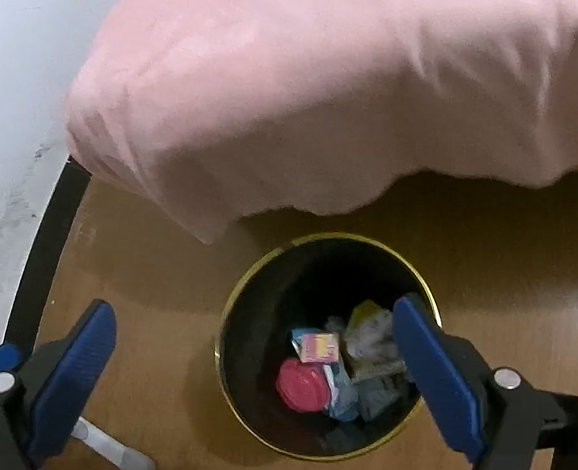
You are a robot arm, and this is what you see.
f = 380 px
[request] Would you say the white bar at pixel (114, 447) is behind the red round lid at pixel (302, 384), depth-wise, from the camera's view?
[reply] Yes
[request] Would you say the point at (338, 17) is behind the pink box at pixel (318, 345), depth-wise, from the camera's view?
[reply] No
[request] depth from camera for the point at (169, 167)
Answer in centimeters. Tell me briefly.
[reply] The range from the camera to the point at (169, 167) is 41.5 centimeters.
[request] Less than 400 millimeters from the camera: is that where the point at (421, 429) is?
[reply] No
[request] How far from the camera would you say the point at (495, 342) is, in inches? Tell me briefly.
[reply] The point at (495, 342) sits 20.7 inches from the camera.
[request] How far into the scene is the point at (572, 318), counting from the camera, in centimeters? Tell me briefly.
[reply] Looking through the camera, the point at (572, 318) is about 48.2 centimeters away.
